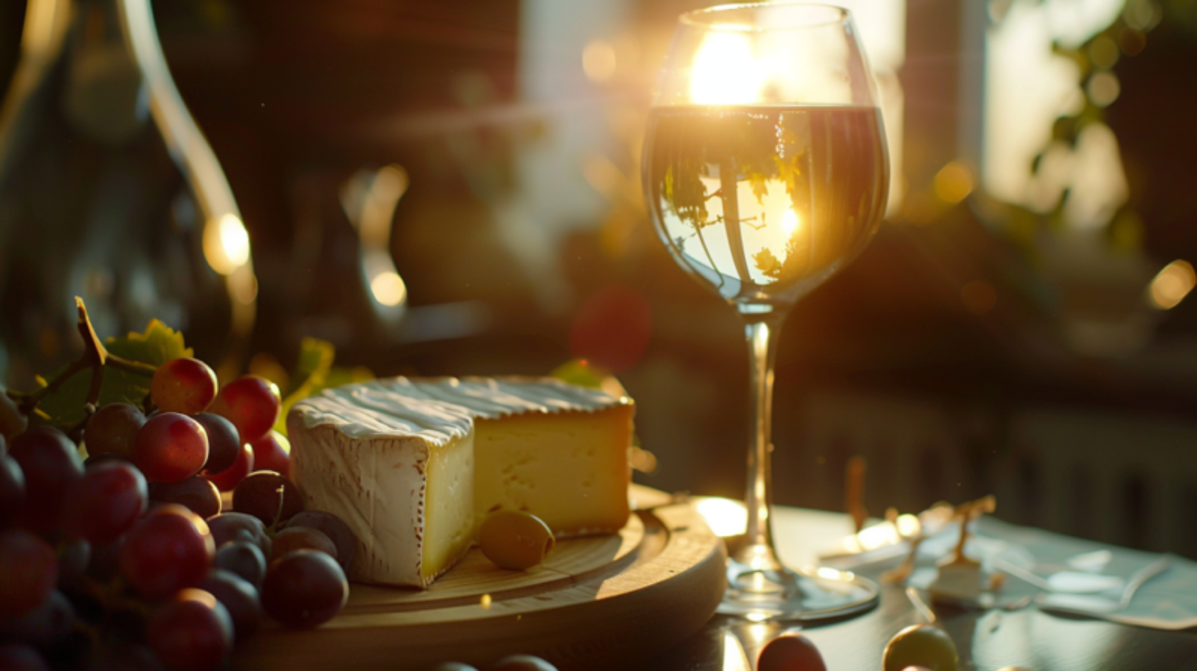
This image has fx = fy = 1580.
Measured across, the wine glass stem located at (760, 445) comes to 0.007 meters.
Measured across, the white wine located at (766, 195) comes to 0.078 meters.
The real-world length of the cheese block located at (458, 465) comes to approximately 0.111 meters.
Seen from the camera, the red grape located at (45, 475) lies at a depth of 0.401 meters.
The overall length of the red grape located at (45, 475) works out to 0.027 meters.
Judging from the image, the wine glass stem located at (760, 445) is about 0.086 meters long.
